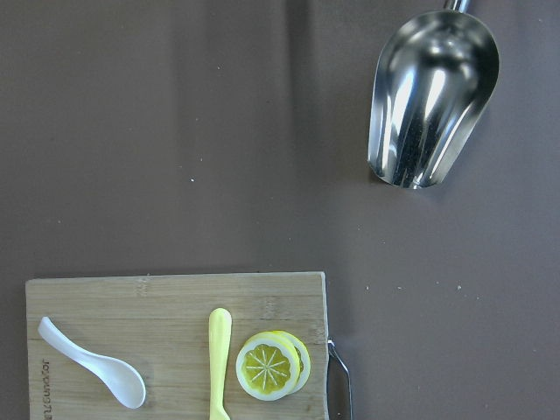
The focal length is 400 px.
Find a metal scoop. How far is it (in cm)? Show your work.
Location: (436, 76)
Opposite edges: (377, 66), (479, 117)
Span in the image = sqrt((479 - 377)^2 + (117 - 66)^2) = 114 px
Real span: about 9.5 cm
Depth = focal length * real span / span in the image = 400 * 9.5 / 114 = 33.3 cm
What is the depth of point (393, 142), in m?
0.358
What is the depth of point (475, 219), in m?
0.364
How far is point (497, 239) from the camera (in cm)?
35.9
